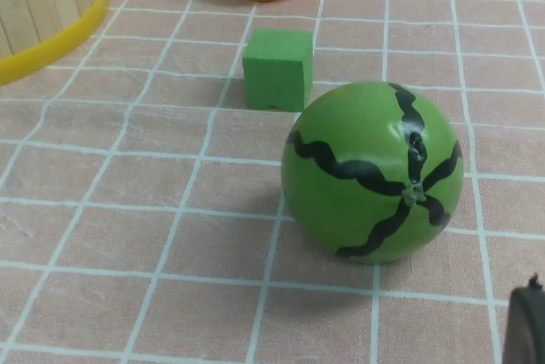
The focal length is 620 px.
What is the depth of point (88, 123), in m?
0.36
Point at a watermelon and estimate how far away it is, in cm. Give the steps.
Location: (371, 158)
Edges: (281, 172), (463, 172)
Apparent size = 463 − 281 = 182 px
Actual size ≈ 7.3 cm
Distance from the camera = focal length × actual size ÷ apparent size = 620 × 7.3 ÷ 182 = 24.9 cm
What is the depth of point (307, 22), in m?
0.45
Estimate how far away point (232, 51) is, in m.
0.42
